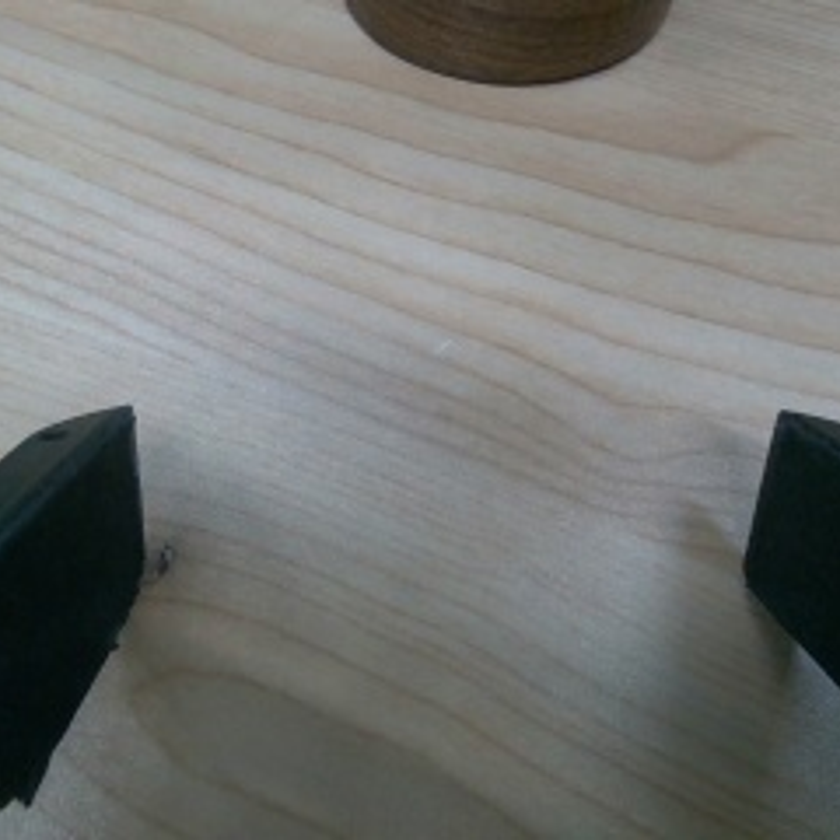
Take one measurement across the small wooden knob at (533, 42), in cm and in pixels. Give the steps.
Actual span ≈ 5.0 cm
Opposite edges: (379, 42), (642, 42)
Apparent span = 642 − 379 = 263 px
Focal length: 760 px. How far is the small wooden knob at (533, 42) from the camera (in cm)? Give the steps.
Depth = focal length × actual span / apparent span = 760 × 5.0 / 263 = 14.4 cm
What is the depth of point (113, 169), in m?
0.134
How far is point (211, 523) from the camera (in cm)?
10.4
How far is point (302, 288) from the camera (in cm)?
12.2
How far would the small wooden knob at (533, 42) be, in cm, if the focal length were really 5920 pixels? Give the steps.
Depth = focal length × actual span / apparent span = 5920 × 5.0 / 263 = 112.5 cm
